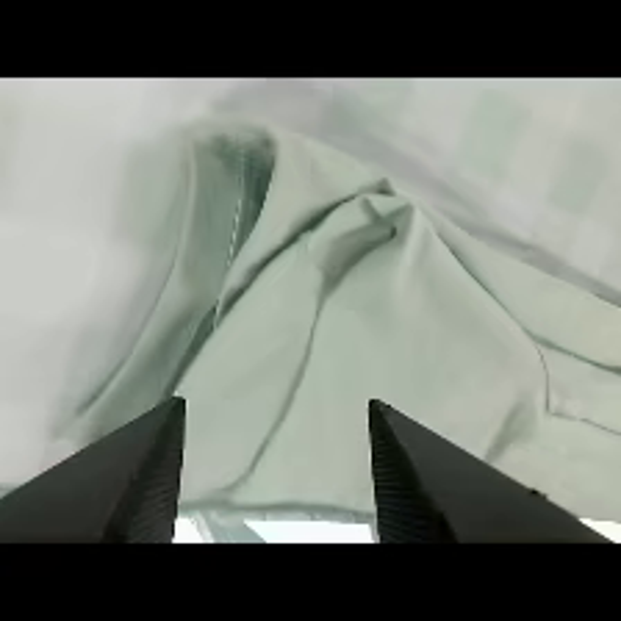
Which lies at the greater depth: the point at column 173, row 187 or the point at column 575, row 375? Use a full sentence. In this photo, of the point at column 173, row 187 and the point at column 575, row 375, the more distant one is the point at column 575, row 375.
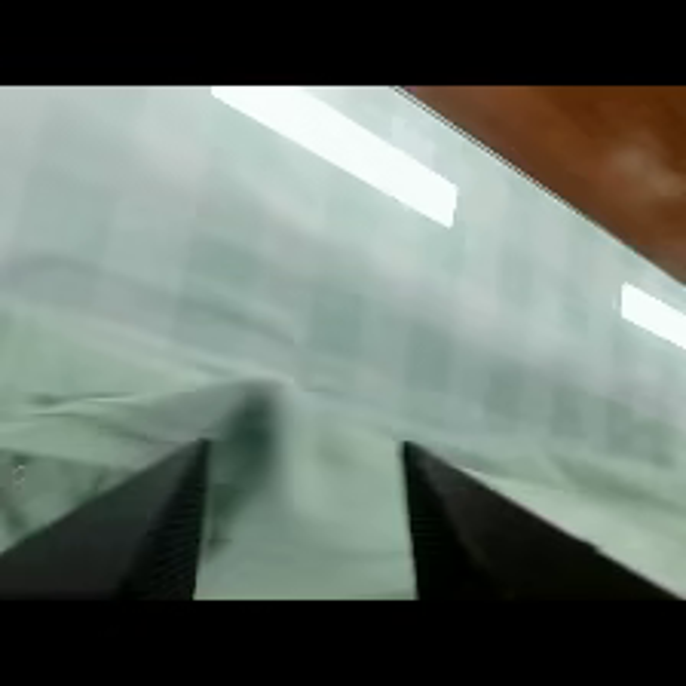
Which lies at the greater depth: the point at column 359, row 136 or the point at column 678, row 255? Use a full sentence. In this photo, of the point at column 359, row 136 and the point at column 678, row 255, the more distant one is the point at column 678, row 255.
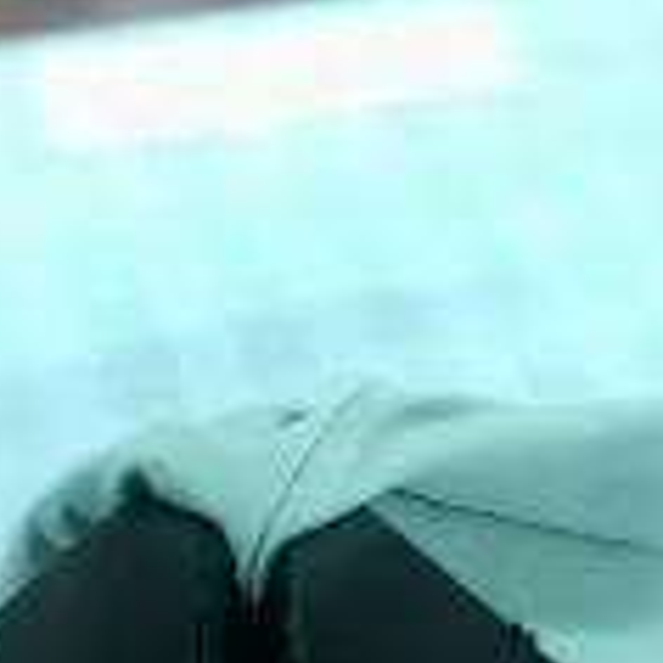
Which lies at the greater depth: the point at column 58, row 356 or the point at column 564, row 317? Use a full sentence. In this photo, of the point at column 58, row 356 and the point at column 564, row 317, the more distant one is the point at column 564, row 317.
